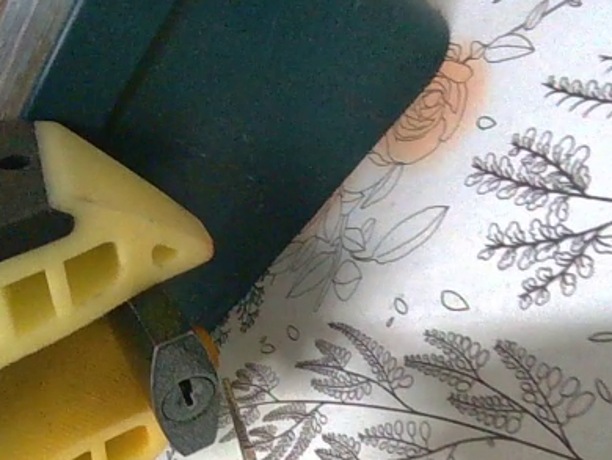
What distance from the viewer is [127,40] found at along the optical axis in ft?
0.378

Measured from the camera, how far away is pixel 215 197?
5.71 inches

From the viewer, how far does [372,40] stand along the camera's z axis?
0.133 m

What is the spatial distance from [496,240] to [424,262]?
0.017 meters

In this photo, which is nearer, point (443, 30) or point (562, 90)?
point (562, 90)

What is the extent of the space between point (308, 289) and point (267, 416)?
33mm

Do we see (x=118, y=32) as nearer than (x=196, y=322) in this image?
Yes

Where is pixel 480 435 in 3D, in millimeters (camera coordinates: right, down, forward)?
(30, 35, 104)

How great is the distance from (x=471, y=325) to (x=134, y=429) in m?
0.076

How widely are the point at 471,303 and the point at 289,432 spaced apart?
0.054 meters

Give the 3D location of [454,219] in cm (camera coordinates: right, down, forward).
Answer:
(2.9, -0.2, 12.5)

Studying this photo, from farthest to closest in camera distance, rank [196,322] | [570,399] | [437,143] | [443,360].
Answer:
1. [196,322]
2. [437,143]
3. [443,360]
4. [570,399]

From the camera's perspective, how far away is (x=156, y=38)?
0.117m

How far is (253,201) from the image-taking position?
150 mm

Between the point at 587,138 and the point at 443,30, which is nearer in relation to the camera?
the point at 587,138

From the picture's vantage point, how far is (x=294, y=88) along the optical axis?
0.134 m

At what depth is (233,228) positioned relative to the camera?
0.503ft

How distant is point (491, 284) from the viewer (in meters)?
0.113

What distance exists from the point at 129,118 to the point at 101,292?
3.9 centimetres

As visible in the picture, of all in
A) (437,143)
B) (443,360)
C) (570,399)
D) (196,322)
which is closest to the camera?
(570,399)

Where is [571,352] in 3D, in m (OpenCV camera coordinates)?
(0.041, 0.019, 0.097)

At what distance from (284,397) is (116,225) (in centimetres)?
6.6

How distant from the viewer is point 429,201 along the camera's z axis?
0.433 ft
